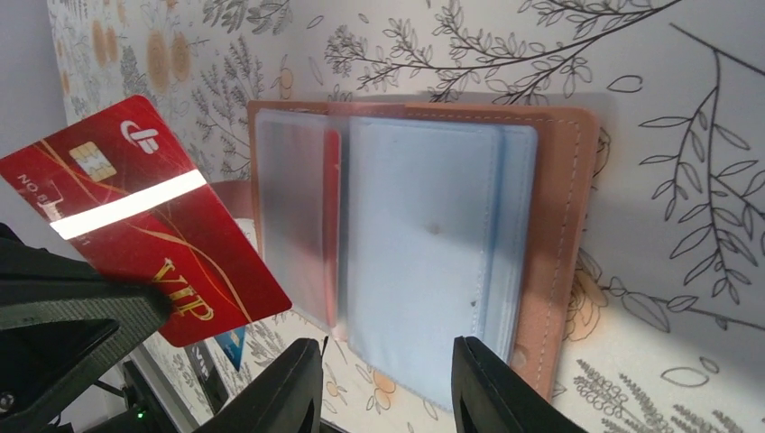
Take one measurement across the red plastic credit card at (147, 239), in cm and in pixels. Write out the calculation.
Physical size ≈ 8.4 cm
Edge pixels: (68, 127), (215, 335)
Apparent size = sqrt((215 - 68)^2 + (335 - 127)^2) = 255 px
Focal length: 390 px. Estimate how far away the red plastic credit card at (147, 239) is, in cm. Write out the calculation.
Distance from the camera = focal length * physical size / apparent size = 390 * 8.4 / 255 = 12.8 cm
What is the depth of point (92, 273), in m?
0.136
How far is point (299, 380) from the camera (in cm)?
7.5
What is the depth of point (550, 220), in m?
0.102
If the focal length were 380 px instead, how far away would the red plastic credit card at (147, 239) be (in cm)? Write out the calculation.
Distance from the camera = focal length * physical size / apparent size = 380 * 8.4 / 255 = 12.5 cm
